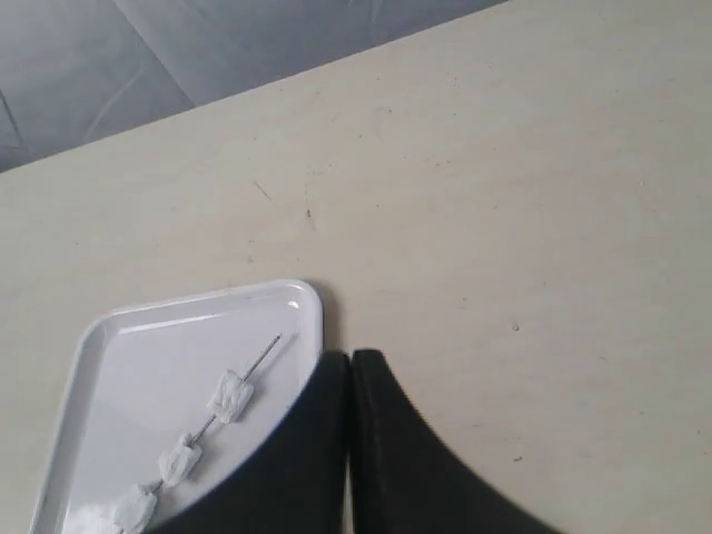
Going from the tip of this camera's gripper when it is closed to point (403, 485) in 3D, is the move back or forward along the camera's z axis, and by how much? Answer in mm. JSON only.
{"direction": "back", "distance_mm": 51}

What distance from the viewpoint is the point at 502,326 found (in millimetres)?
342

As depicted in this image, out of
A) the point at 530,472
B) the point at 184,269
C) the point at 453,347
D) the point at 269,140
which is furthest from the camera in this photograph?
the point at 269,140

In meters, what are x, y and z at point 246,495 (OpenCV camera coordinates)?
(-0.013, 0.030, 0.066)

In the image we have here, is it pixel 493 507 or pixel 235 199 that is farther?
pixel 235 199

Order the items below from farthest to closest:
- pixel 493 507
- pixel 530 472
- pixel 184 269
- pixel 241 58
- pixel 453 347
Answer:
pixel 241 58 > pixel 184 269 > pixel 453 347 > pixel 530 472 > pixel 493 507

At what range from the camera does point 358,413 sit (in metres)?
0.09

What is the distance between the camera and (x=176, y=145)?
0.54 m

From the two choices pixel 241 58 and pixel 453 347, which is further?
pixel 241 58

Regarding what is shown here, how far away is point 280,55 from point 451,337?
44.2cm

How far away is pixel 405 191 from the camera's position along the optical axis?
0.42 metres

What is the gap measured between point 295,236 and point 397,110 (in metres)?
0.14

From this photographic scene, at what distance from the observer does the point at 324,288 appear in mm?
397

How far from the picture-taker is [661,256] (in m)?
0.34

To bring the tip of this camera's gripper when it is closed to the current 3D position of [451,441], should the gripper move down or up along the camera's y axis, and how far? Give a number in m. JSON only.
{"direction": "down", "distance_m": 0.081}

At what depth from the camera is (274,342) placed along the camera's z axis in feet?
1.25

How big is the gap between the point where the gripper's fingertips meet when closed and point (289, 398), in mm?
249

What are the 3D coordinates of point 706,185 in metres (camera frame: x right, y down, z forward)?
(0.225, -0.037, 0.353)

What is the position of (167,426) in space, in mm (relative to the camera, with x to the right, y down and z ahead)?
(-125, 123, 371)

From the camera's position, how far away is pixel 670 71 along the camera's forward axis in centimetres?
41.1

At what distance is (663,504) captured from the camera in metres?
0.27

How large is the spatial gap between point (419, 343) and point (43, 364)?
0.987 ft

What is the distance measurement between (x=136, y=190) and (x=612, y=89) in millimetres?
420

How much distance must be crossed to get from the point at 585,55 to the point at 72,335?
47.0cm

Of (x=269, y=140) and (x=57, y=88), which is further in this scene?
(x=57, y=88)

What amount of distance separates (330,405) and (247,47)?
0.62m

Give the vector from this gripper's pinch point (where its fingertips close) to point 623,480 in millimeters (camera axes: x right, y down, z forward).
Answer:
(137, 88, 161)
